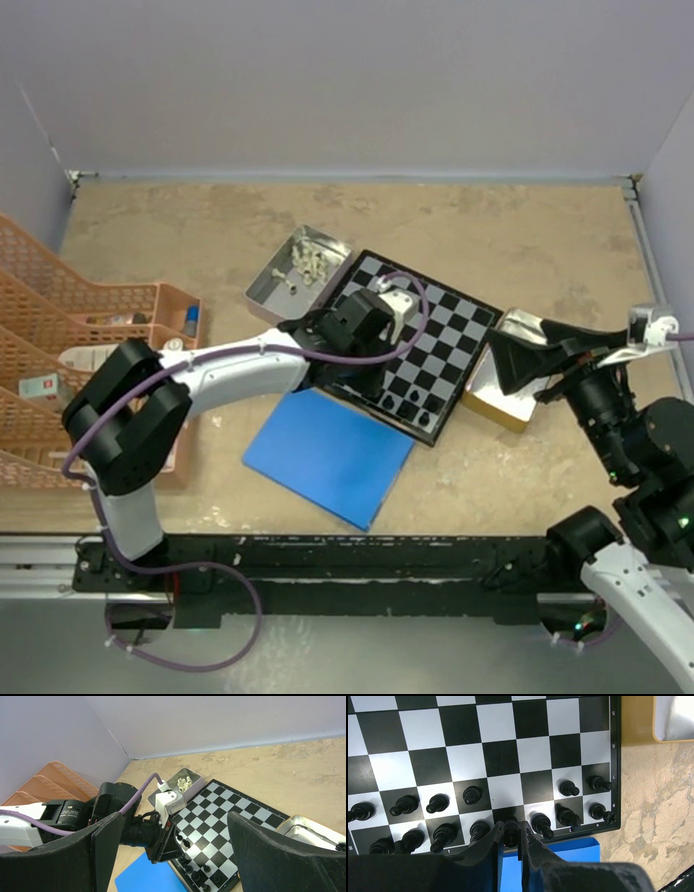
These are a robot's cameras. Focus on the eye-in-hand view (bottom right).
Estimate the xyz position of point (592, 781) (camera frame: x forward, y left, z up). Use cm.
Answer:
(17.8, -7.0, 1.5)

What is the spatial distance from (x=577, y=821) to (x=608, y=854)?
0.086 metres

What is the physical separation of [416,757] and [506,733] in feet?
0.268

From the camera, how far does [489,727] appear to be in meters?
0.156

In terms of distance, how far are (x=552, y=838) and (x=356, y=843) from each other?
0.178m

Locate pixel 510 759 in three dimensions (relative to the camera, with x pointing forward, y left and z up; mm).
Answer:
(164, 13, 34)

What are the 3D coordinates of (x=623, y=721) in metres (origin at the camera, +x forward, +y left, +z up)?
(0.173, -0.100, 0.074)

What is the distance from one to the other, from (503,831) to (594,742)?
12.8 centimetres

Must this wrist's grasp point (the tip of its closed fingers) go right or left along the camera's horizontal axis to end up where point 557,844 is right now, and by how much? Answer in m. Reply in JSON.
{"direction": "right", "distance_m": 0.046}

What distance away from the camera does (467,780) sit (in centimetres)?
16.2

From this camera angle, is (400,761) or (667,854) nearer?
(400,761)

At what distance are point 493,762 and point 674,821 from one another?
24.4 centimetres

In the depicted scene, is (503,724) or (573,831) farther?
(573,831)

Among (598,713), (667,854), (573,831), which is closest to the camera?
(598,713)

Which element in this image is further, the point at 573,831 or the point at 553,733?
the point at 573,831

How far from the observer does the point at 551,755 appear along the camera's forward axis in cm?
16.9

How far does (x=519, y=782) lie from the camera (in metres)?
0.170

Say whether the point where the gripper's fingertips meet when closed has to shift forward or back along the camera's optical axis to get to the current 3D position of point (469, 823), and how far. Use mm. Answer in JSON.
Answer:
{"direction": "forward", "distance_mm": 22}

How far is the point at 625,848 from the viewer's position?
0.225 metres

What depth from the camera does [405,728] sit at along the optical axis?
0.478ft

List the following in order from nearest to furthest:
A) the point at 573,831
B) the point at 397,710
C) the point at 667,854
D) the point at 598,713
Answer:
1. the point at 397,710
2. the point at 598,713
3. the point at 573,831
4. the point at 667,854

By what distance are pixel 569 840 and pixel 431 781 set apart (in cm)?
15.8

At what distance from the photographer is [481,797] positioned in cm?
16.7

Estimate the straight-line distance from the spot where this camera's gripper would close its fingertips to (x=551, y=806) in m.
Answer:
0.050

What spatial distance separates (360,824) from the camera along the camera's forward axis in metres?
0.155

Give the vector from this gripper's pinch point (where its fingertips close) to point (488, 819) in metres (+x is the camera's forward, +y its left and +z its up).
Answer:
(0.024, 0.027, 0.002)

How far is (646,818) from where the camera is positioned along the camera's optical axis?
22.1 centimetres
